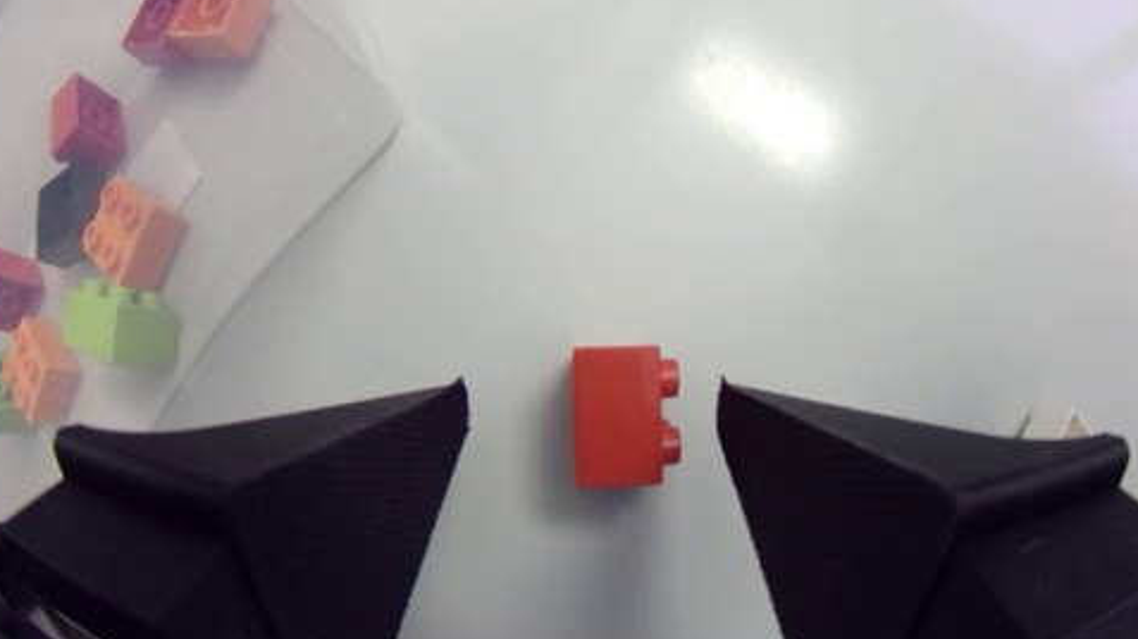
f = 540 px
Question: Am I right that the red brick is wider than 4 cm? Return JSON.
Answer: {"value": false}

Question: Where along the depth axis is the container, counting from the camera, in cm? A rough figure will do. Return JSON.
Answer: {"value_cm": 16}

Question: Quick one: depth of the red brick, in cm? A rough figure will do. Return JSON.
Answer: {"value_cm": 11}

